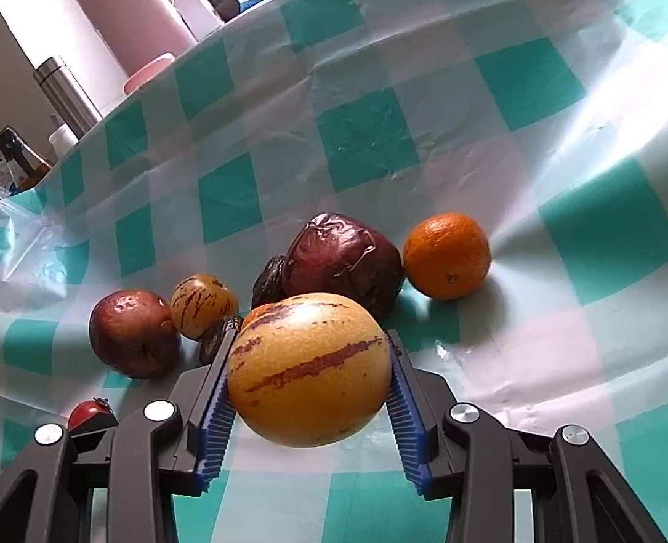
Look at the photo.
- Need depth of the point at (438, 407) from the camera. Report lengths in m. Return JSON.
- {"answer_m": 0.085}
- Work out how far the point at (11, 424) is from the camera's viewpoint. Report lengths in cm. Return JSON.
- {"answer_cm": 23.8}
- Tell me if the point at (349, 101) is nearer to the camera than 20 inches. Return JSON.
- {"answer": true}
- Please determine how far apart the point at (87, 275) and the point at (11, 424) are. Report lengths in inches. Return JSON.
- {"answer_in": 7.1}
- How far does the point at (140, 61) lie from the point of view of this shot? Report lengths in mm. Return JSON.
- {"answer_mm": 463}
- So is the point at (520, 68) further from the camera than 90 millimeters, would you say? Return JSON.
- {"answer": true}
